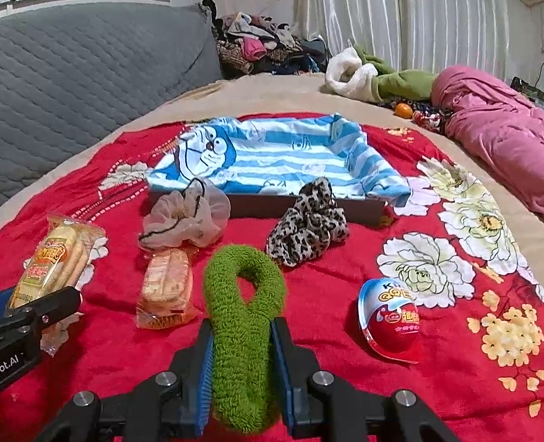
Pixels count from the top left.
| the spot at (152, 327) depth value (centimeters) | 18.9 |
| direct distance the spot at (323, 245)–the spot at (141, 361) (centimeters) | 18.9 |
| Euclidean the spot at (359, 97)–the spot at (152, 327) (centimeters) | 107.1 |
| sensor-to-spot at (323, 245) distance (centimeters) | 25.7 |
